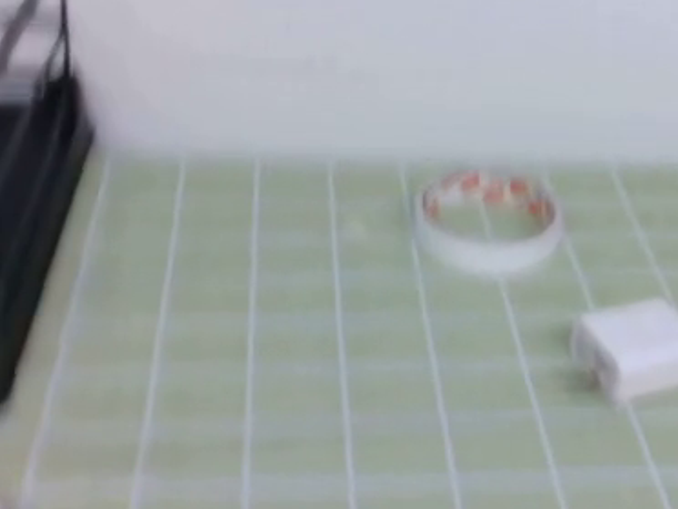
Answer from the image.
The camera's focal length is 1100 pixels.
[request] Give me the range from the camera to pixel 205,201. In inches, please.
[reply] 27.5 in
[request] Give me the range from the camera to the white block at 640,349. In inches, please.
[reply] 21.5 in
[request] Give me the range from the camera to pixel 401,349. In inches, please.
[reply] 23.1 in
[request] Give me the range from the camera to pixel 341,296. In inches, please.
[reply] 24.6 in
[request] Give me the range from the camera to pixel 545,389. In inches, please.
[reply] 22.1 in
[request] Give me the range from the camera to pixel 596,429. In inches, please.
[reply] 21.2 in
